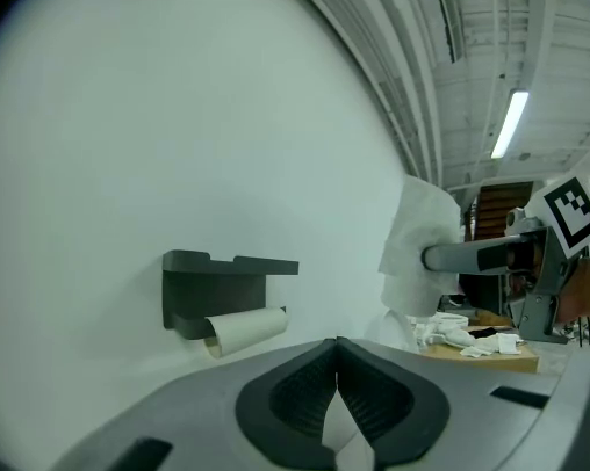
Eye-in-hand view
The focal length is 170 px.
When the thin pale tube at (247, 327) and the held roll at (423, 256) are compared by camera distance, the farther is the thin pale tube.
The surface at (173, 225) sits 219 mm from the camera.
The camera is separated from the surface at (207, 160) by 261 mm.
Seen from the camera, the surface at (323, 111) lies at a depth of 555 mm.
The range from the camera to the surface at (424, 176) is 2241 mm.
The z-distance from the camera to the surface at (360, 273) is 620 mm.
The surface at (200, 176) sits 252 mm from the camera.
